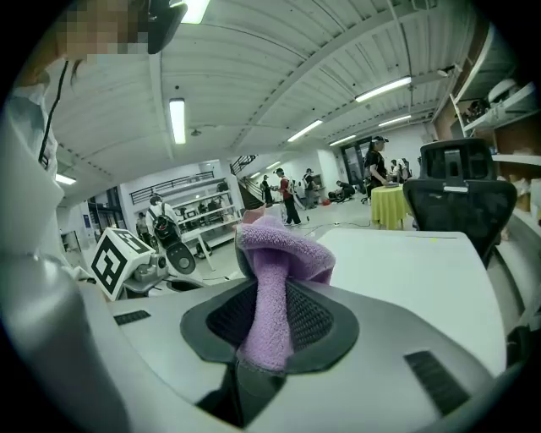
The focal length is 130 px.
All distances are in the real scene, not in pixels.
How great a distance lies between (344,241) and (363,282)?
25.1cm

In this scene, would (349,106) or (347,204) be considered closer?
(349,106)

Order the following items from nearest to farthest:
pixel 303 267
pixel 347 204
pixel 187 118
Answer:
1. pixel 303 267
2. pixel 187 118
3. pixel 347 204

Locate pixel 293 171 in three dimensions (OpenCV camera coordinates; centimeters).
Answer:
(86.4, -172.2, 488.0)

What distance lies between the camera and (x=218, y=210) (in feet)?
10.717

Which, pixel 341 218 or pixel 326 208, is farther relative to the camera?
pixel 326 208

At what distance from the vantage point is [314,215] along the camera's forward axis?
12.856 ft

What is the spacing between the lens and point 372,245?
0.398 m

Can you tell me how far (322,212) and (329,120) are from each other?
285.3 centimetres

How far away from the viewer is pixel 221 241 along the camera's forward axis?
3.325 metres

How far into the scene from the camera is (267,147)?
13.790 ft

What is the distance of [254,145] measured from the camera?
3864 mm

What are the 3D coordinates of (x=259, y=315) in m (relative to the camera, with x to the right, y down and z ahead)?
(-0.010, 0.082, 0.086)

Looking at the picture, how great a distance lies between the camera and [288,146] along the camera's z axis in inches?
177.93

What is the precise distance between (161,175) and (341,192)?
8.577m

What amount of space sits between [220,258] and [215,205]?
1516 millimetres

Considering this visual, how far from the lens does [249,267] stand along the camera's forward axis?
4.10 inches

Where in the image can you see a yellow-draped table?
[390,208]

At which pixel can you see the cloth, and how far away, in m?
[272,278], 0.094 m
